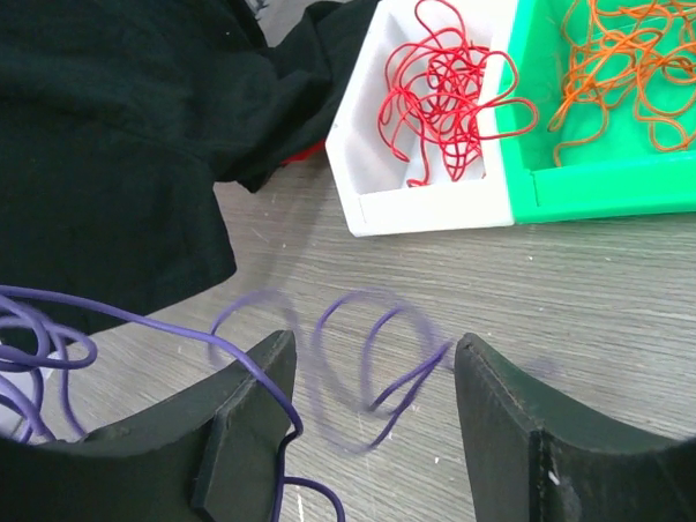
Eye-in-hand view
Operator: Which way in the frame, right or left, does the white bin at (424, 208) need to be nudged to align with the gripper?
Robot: left
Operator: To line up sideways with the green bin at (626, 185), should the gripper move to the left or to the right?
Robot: right
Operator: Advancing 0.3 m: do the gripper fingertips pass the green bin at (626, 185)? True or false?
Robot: true
